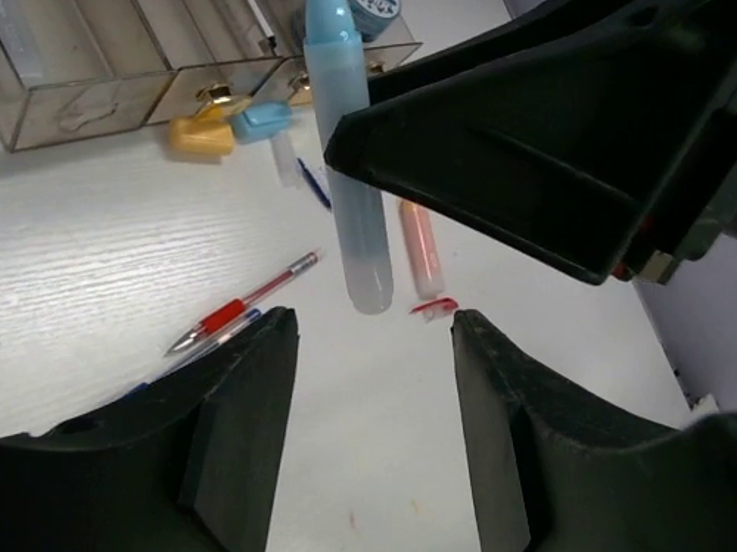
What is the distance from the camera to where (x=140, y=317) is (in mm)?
332

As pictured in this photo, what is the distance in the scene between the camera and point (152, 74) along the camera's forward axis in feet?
1.026

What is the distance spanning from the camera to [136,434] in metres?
0.071

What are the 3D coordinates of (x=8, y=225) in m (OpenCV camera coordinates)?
(-0.187, -0.026, 0.306)

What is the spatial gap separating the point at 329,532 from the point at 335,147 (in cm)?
28.6

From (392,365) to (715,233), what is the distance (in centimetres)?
30.2

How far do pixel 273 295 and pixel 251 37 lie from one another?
20.5 centimetres

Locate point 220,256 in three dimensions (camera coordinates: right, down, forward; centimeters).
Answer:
(-9.5, -1.3, 37.5)

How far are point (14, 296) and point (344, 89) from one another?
0.239 m

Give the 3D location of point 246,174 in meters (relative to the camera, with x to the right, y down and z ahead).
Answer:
(-0.085, -0.072, 0.408)

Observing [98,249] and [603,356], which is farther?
[603,356]

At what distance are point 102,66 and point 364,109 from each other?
0.291 metres

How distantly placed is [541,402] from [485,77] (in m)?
0.086

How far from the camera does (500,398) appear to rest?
8.7cm

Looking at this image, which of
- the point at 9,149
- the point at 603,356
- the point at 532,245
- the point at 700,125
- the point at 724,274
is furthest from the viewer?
the point at 724,274

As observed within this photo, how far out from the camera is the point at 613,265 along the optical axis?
151 millimetres

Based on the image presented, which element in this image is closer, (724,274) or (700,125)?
(700,125)

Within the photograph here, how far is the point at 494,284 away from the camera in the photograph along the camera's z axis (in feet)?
1.768

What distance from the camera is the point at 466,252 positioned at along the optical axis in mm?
527

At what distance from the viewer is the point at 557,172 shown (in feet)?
0.483

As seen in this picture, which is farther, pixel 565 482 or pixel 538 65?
pixel 538 65

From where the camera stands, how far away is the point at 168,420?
0.257 ft

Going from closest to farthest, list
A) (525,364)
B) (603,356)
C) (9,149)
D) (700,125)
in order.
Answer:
(525,364) → (700,125) → (9,149) → (603,356)
